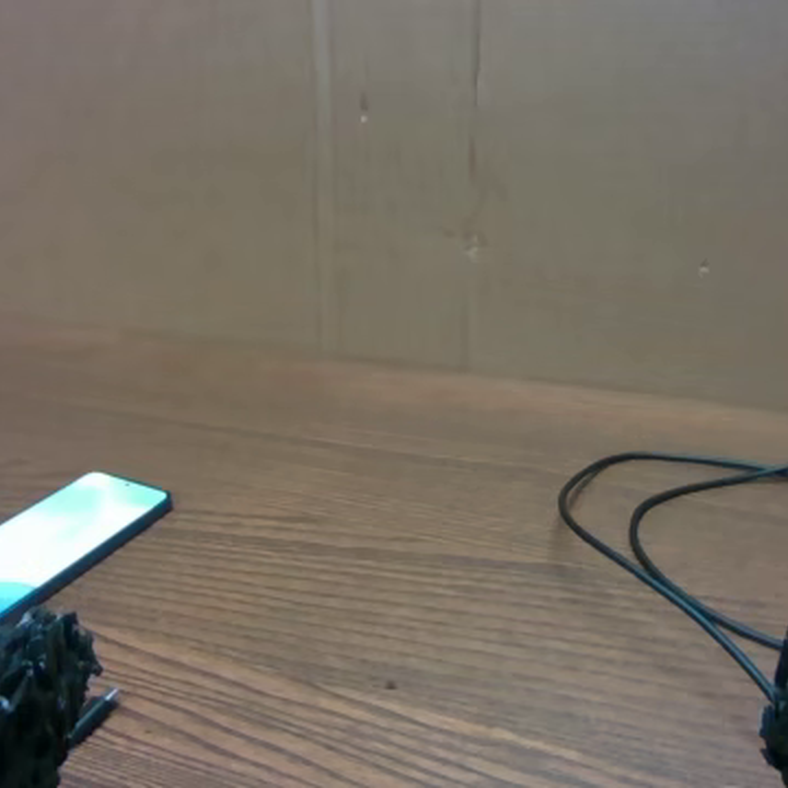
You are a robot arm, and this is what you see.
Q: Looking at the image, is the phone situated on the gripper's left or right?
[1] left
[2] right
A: 1
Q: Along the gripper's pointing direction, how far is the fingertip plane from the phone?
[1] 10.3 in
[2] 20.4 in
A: 1
